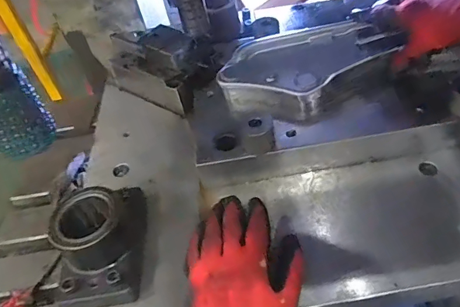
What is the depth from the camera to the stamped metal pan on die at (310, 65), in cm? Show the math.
Edges: (216, 80), (402, 44)
Real span across the view ≈ 25.8 cm
Span in the image = √((402 − 216)² + (80 − 44)²) = 189 px
Focal length ≈ 420 px
Distance from the camera = focal length × real span / span in the image = 420 × 25.8 / 189 = 57.3 cm
